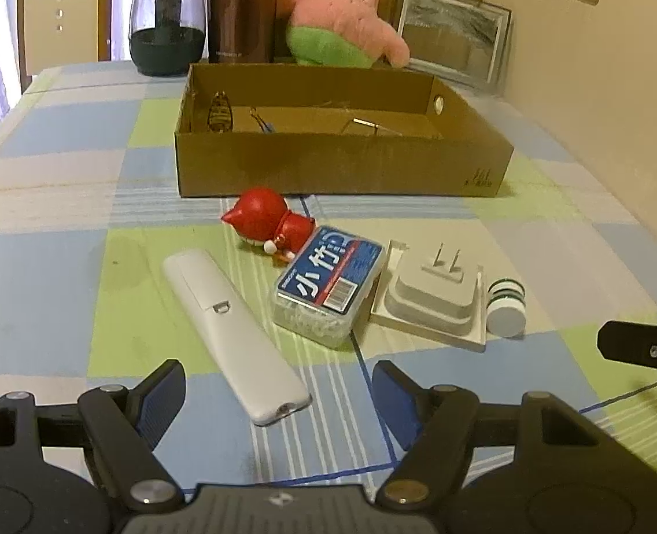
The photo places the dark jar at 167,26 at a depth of 56.4cm.
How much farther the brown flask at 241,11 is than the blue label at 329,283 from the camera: 28.7cm.
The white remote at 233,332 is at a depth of 26.2cm.
